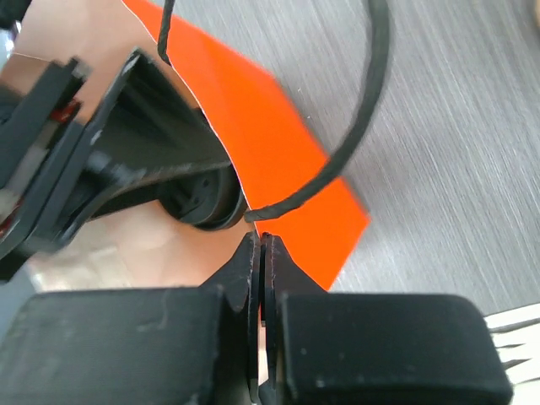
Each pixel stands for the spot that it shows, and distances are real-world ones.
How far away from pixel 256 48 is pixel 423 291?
35.6cm

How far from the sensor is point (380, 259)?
0.396 meters

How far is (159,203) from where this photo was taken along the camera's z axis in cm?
25.6

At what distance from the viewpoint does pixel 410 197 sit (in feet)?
1.248

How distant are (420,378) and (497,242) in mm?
411

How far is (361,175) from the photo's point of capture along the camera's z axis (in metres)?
0.391

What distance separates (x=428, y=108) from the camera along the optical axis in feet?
1.201

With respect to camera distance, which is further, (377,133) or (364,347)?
(377,133)

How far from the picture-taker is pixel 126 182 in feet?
0.456

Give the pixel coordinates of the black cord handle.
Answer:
(371, 110)

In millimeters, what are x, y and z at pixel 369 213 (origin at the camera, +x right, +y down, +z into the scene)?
(118, 14, 393)

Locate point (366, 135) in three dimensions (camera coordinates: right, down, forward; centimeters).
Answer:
(11.1, -7.8, 38.4)

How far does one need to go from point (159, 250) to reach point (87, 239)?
0.051 meters

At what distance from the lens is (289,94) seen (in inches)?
15.76

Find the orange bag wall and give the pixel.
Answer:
[278, 126]

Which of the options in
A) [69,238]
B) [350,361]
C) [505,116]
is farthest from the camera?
[505,116]

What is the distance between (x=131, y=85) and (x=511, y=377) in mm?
466

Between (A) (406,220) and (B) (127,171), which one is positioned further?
(A) (406,220)

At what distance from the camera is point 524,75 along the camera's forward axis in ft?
1.118
